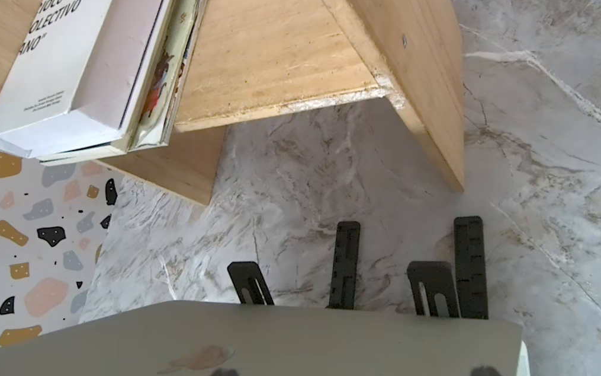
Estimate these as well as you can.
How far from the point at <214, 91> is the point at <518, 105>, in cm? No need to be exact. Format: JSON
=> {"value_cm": 32}
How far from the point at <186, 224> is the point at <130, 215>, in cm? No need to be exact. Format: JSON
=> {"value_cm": 14}
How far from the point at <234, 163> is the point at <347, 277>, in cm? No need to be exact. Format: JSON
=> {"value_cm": 27}
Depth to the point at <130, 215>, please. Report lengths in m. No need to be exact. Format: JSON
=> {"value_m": 0.74}
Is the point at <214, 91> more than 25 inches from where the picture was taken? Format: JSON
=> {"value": false}
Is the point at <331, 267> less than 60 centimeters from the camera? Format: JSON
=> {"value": true}
